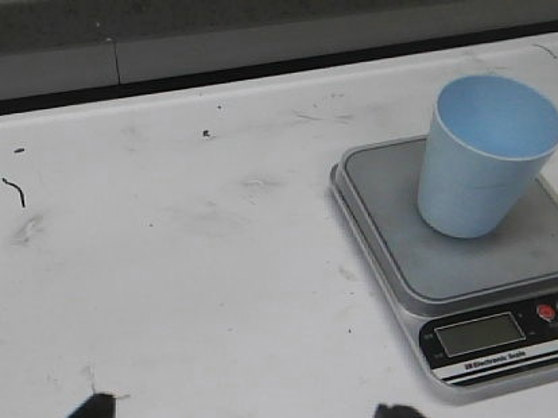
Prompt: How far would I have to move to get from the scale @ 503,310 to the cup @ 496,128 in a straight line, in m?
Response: 0.117 metres

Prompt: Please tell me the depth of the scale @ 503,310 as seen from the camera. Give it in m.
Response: 0.427 metres

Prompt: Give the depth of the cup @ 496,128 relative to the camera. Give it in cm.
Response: 42.7 centimetres

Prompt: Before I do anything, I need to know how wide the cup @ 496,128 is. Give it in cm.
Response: 7.0 centimetres

